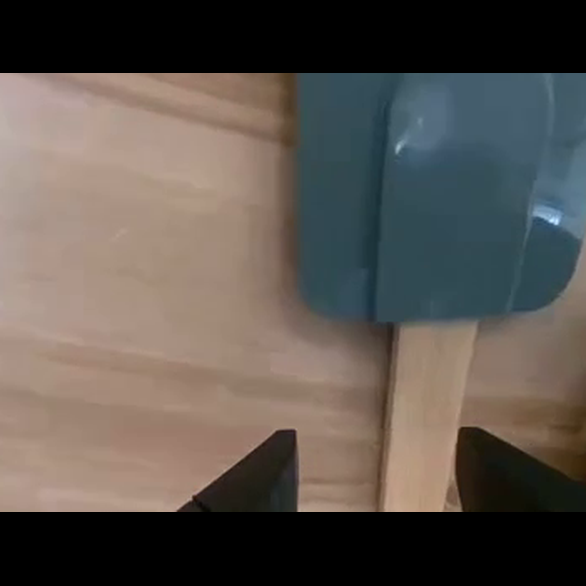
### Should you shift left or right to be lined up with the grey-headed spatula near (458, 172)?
right

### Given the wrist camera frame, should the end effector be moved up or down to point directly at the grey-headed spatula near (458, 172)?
up

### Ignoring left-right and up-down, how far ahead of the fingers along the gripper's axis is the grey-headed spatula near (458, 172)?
14 millimetres

